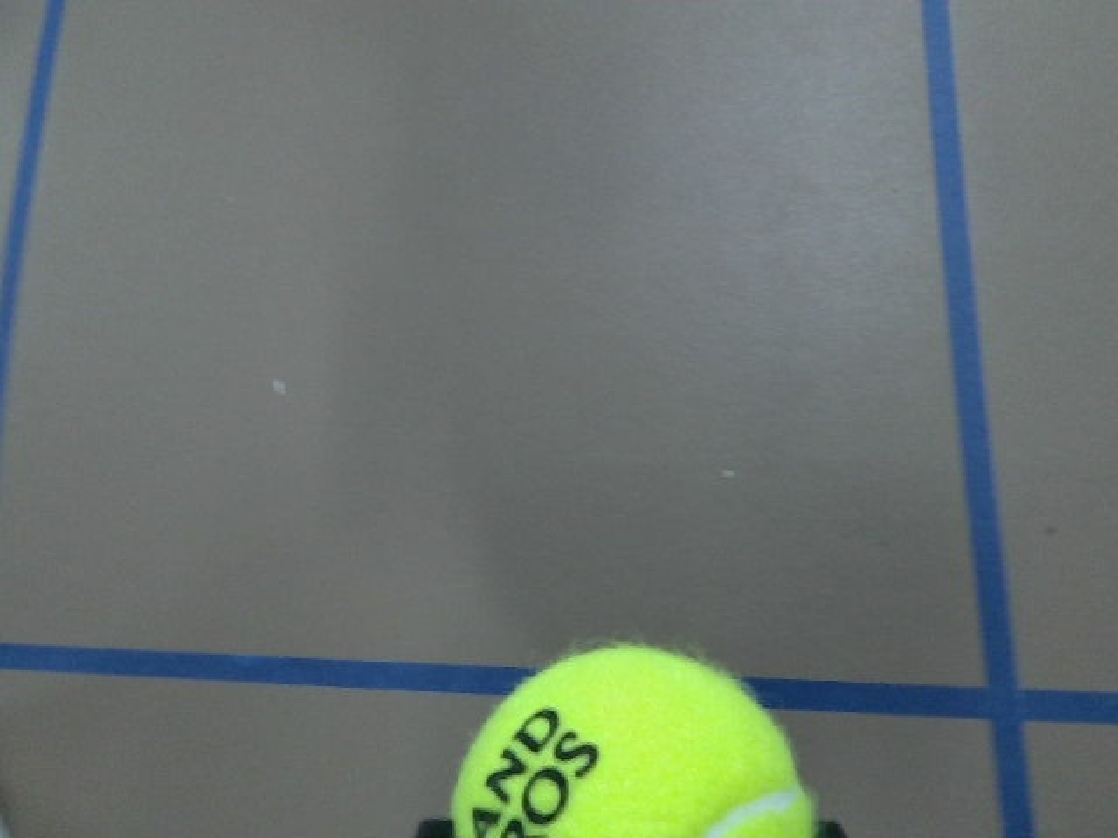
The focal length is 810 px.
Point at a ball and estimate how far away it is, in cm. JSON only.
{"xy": [631, 741], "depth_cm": 13.5}
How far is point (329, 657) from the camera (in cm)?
32.4
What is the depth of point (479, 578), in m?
0.33
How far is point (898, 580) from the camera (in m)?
0.29
